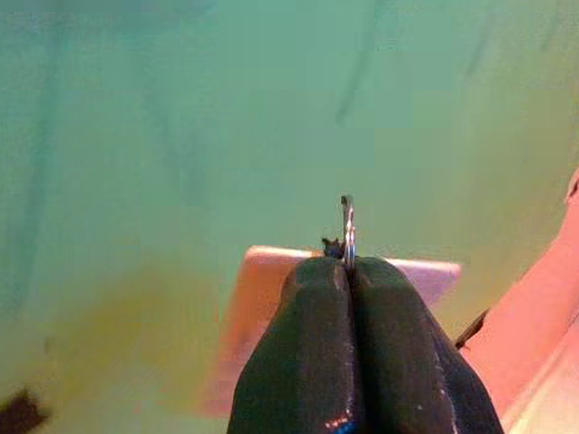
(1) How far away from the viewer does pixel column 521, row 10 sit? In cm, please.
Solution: 25.8 cm.
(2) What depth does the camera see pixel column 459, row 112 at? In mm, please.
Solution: 252 mm.
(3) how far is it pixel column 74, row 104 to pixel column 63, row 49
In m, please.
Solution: 0.012 m.
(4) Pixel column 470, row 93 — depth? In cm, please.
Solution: 25.2 cm.
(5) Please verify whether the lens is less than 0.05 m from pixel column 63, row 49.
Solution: No.
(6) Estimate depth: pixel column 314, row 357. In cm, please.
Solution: 6.4 cm.
